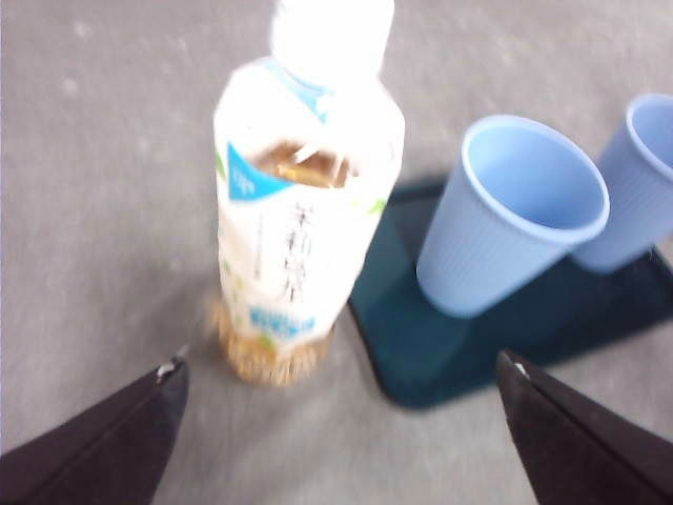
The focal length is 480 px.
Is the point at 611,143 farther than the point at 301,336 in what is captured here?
Yes

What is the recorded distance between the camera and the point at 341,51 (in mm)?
123

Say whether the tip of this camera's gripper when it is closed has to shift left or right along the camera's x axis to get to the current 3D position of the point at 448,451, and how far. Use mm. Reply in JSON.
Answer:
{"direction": "right", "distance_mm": 59}

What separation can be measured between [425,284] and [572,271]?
5.05 inches

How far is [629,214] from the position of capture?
317mm

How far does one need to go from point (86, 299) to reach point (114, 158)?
0.369ft

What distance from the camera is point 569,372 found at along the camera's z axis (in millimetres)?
321

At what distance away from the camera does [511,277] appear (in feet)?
0.897

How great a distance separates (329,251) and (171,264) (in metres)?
0.174

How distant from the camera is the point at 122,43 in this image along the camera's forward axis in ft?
1.338

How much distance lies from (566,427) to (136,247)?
281mm

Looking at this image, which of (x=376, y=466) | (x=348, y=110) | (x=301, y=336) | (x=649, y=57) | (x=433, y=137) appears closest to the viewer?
(x=348, y=110)

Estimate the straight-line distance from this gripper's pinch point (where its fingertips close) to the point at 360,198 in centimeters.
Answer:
5.4

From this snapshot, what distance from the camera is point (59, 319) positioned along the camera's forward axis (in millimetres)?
273

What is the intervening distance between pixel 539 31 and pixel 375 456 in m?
0.528

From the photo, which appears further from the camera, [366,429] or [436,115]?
[436,115]

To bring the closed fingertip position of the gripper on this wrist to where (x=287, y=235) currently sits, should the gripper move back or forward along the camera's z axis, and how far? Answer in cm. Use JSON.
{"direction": "forward", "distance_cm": 3.5}

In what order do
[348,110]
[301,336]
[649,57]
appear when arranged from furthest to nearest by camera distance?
[649,57], [301,336], [348,110]

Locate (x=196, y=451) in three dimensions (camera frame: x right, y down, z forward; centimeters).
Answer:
(-7.7, 10.3, 25.0)

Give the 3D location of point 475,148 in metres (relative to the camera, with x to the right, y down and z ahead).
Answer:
(0.075, -0.060, 0.272)

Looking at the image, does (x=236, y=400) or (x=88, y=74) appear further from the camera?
(x=88, y=74)

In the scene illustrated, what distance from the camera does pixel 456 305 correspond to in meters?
0.314

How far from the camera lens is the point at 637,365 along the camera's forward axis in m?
0.336

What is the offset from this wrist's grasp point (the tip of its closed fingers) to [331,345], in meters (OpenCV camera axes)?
(-0.009, 0.028, 0.175)

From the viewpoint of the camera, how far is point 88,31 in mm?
408

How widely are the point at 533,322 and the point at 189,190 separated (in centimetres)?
25.9

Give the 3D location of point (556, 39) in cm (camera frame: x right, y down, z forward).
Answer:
(25.1, -25.3, 56.8)
